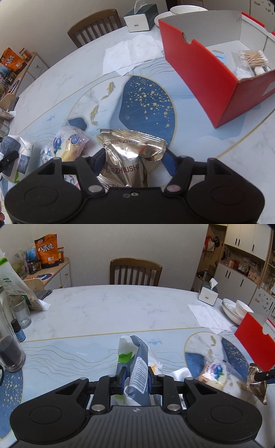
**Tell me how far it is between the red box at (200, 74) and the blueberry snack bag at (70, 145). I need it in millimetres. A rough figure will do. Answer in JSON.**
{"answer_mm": 237}

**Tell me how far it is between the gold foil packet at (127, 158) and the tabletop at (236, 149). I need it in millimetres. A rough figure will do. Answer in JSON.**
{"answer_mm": 172}

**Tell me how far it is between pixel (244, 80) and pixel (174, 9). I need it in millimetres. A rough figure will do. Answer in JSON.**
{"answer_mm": 340}

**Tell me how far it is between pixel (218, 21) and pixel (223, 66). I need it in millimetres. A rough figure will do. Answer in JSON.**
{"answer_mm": 250}

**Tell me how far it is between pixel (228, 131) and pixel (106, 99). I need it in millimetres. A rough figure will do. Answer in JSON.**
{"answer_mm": 251}

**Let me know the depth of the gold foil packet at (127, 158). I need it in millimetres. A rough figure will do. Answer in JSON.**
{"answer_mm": 125}

